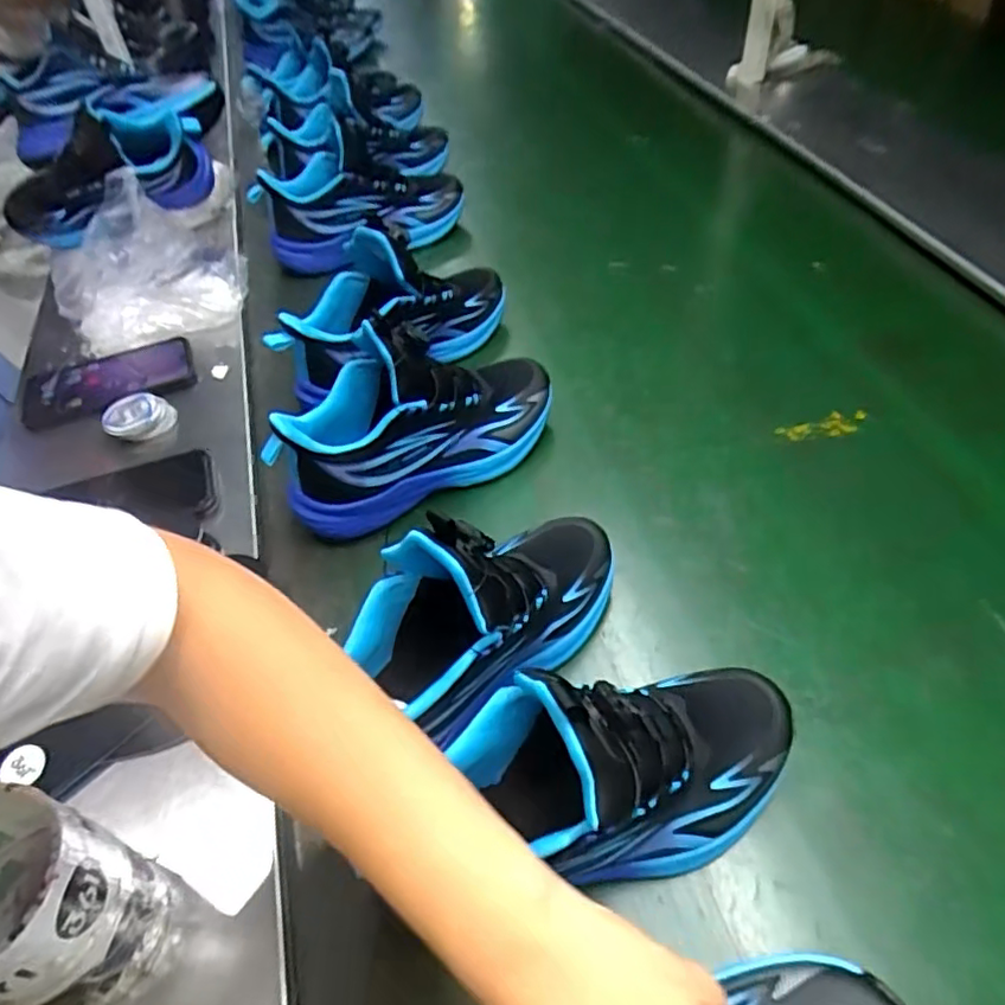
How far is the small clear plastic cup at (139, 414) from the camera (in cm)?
66.8
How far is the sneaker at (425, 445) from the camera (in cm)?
58.3
